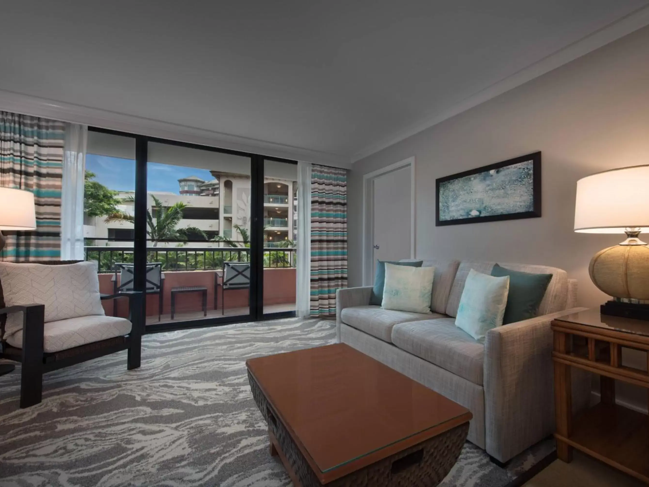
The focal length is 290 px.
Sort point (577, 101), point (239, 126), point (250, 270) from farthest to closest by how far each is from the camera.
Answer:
point (250, 270)
point (239, 126)
point (577, 101)

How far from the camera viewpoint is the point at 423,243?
10.7 ft

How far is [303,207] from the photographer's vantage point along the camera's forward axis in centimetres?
435

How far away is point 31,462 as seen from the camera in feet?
4.76

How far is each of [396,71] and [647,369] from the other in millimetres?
2354

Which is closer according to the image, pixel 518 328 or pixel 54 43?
pixel 518 328

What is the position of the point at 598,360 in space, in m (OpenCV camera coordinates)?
(1.20, 0.51, 1.22)

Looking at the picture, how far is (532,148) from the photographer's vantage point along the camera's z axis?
2215mm

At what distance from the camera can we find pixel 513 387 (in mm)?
1328

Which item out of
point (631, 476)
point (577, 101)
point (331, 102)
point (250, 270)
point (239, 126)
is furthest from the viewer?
point (250, 270)

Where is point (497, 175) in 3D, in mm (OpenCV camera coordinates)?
(1503, -588, 2462)

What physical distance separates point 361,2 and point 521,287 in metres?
1.92

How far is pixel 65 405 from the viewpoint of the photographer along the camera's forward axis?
6.43 ft

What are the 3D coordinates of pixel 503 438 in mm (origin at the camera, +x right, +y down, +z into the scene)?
(830, 900, 1310)

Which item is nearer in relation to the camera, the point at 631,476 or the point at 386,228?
the point at 631,476

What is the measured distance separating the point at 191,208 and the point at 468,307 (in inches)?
151

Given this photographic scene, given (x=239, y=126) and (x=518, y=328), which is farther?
(x=239, y=126)

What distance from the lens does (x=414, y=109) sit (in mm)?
2964

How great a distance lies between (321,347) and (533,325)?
1119 millimetres

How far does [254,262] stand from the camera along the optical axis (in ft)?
13.4

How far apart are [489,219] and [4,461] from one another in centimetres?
337

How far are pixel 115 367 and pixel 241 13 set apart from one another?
9.24ft

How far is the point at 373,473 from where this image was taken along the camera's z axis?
0.83m
